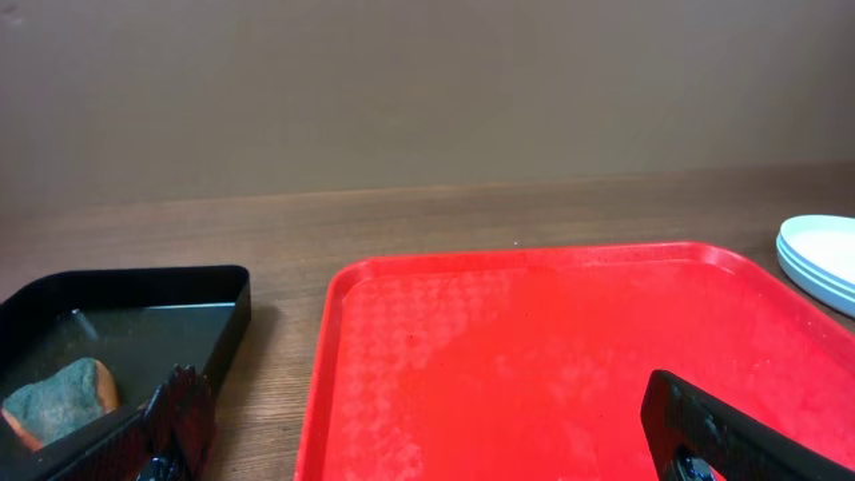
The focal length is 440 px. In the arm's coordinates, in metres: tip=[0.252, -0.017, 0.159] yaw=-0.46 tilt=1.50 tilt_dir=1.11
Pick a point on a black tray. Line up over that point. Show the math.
Black tray: at (150, 319)
Where the gripper would land: below the image
Offset right in the image ~ -0.241 m
Offset up in the image ~ 0.220 m
Image right, in the arm's axes = (cos(yaw), sin(yaw)) = (cos(-0.46), sin(-0.46)) = (0.896, -0.444)
Image up, in the arm's axes = (-sin(yaw), cos(yaw)) = (0.444, 0.896)
Move = offset right * image right + offset up * image up = -0.241 * (0.896, -0.444) + 0.220 * (0.444, 0.896) = (-0.118, 0.304) m
New position = tip + move = (0.252, -0.017) + (-0.118, 0.304) = (0.134, 0.287) m
Length of the move = sqrt((-0.118)**2 + 0.304**2) = 0.326 m
Lined up to begin with (within 0.02 m)? 0.326 >= 0.02, so no
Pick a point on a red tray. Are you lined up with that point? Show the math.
Red tray: at (490, 349)
Where the gripper would land: below the image
Offset right in the image ~ 0.048 m
Offset up in the image ~ 0.187 m
Image right, in the arm's axes = (cos(yaw), sin(yaw)) = (cos(-0.46), sin(-0.46)) = (0.896, -0.444)
Image up, in the arm's axes = (-sin(yaw), cos(yaw)) = (0.444, 0.896)
Move = offset right * image right + offset up * image up = 0.048 * (0.896, -0.444) + 0.187 * (0.444, 0.896) = (0.126, 0.146) m
New position = tip + move = (0.252, -0.017) + (0.126, 0.146) = (0.378, 0.129) m
Length of the move = sqrt(0.126**2 + 0.146**2) = 0.193 m
Lined up (within 0.02 m)? 0.193 >= 0.02, so no
